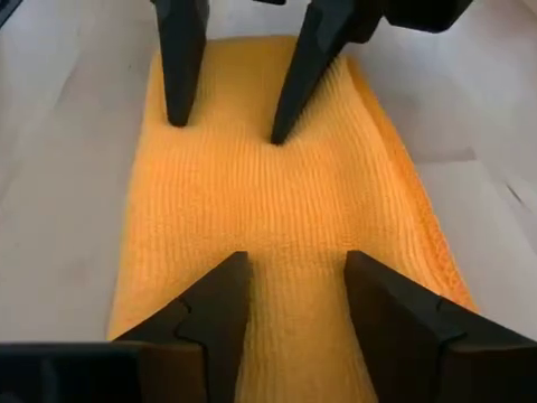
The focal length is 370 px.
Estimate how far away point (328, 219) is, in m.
0.12
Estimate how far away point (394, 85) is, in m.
0.17
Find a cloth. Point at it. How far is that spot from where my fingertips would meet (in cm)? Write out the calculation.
Where the fingertips would meet: at (303, 265), depth ~ 10.9 cm
Cloth: at (317, 197), depth ~ 12.3 cm
Ahead = object depth - fingertip depth = 12.3 - 10.9 = 1.4 cm
Right of the fingertips ~ 0.6 cm
Down from the fingertips ~ -2.0 cm
Straight-line distance = sqrt(ahead**2 + right**2 + down**2) = sqrt(1.4**2 + 0.6**2 + (-2.0)**2) = 2.5 cm
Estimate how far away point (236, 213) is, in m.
0.12
